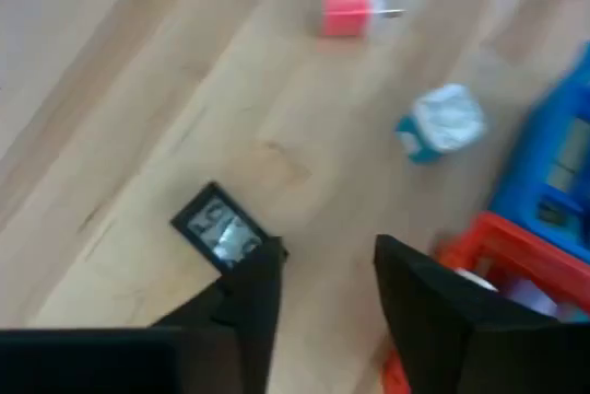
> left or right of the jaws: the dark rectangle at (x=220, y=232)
Left
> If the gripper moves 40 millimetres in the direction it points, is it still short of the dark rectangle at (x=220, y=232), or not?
Yes
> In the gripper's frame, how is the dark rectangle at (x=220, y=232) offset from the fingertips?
58 millimetres left, then 37 millimetres down, then 89 millimetres forward
